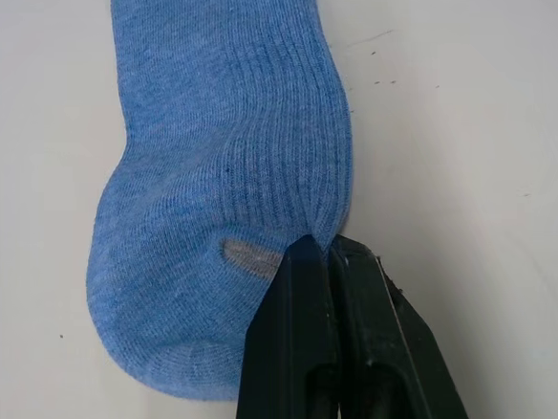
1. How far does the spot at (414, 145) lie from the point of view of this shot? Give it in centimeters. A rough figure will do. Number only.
10
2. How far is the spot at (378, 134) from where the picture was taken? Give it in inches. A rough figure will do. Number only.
4
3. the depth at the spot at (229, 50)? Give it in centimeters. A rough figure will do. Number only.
12
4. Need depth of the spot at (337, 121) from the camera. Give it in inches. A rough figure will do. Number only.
4
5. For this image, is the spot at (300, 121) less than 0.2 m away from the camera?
yes
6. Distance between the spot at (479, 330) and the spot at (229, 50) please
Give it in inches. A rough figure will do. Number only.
4
